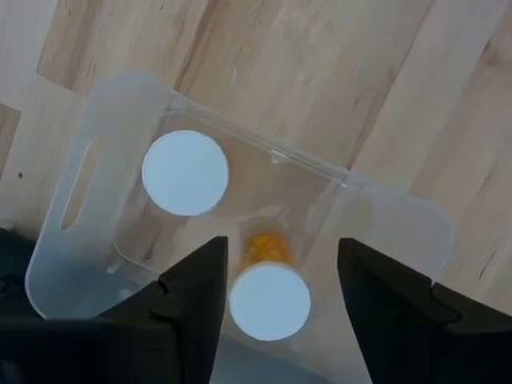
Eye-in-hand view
**Question:** I'm curious how wide the white cap located at (269, 299) is. Measure in cm. Return JSON.
**Answer:** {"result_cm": 4.2}

**Question:** depth from camera for the white cap located at (269, 299)
Measure in cm. Return JSON.
**Answer:** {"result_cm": 18.0}

